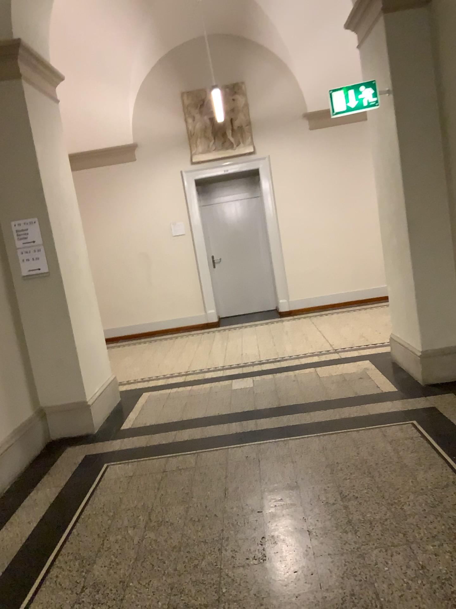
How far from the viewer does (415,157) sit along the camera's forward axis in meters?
3.79

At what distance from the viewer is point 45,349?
3.98 meters

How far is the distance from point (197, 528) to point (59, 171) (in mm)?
3032

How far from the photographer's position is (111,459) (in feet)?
11.1

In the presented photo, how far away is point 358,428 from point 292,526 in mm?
1122

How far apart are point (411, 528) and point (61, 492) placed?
1.96m

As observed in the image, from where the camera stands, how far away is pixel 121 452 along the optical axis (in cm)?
348

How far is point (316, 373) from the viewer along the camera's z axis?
4.56 metres

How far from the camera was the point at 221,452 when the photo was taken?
3.26 m

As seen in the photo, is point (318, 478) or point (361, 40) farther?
point (361, 40)

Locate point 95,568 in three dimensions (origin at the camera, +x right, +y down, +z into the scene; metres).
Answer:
(-0.59, 1.21, 2.26)

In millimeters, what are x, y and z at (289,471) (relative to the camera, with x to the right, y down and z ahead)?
(356, 979, 2865)

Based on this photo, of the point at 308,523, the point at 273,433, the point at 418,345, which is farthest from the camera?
the point at 418,345

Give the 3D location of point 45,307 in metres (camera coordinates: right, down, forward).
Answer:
(-1.42, 0.07, 3.96)

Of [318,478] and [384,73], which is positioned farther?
[384,73]

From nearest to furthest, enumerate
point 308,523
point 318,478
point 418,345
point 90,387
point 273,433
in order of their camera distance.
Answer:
point 308,523
point 318,478
point 273,433
point 418,345
point 90,387

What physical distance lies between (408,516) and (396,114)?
112 inches

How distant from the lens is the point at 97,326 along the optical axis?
4.62 meters

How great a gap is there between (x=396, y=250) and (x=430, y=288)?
1.56 feet

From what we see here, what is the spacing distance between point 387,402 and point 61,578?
241 centimetres

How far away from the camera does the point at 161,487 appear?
2.89 m

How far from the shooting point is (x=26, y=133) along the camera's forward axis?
3.85 meters

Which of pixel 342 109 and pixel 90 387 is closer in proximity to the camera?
pixel 342 109
